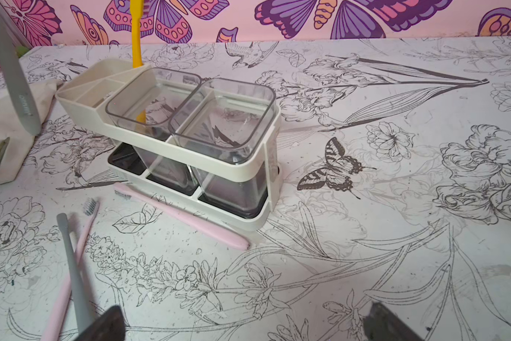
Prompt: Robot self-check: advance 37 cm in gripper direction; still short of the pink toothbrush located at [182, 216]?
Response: No.

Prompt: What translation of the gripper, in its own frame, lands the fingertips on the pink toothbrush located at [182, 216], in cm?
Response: Left: 7.0 cm, then down: 7.2 cm, then forward: 16.7 cm.

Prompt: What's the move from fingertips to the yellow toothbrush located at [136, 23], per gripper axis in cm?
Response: Left: 10.7 cm, then up: 10.3 cm, then forward: 21.8 cm.

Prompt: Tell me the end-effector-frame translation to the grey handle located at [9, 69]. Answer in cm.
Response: Left: 16.7 cm, then up: 7.2 cm, then forward: 12.5 cm.

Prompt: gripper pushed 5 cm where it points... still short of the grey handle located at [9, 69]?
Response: Yes.

